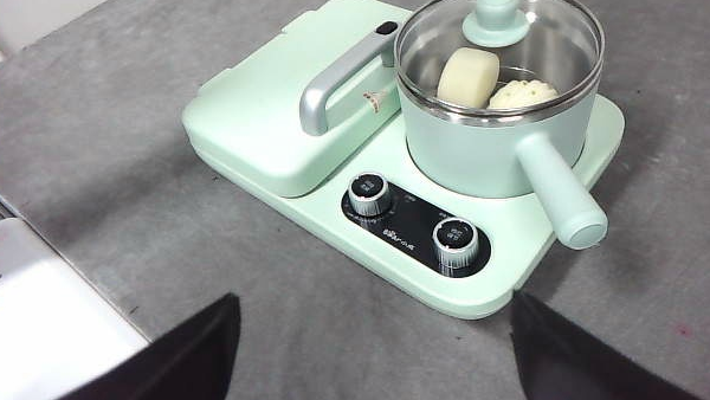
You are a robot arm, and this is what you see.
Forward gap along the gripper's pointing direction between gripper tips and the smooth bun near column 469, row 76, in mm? 323 mm more.
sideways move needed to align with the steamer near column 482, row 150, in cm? 7.9 cm right to line up with the steamer near column 482, row 150.
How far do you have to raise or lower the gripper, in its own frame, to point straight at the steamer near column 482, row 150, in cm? The TCP, moving up or down in the gripper's own frame to center on the steamer near column 482, row 150, needs to go 4.7 cm down.
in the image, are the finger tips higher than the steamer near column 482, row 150 No.
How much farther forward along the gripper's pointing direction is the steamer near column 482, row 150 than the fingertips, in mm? Approx. 265 mm.
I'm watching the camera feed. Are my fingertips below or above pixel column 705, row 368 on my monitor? The fingertips appear above pixel column 705, row 368 in the picture.
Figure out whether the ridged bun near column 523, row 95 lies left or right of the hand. For the ridged bun near column 523, row 95, it's right.
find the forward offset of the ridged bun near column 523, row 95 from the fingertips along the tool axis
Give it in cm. 29.5 cm along the approach axis.
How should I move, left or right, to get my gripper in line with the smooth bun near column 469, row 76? The answer is right.
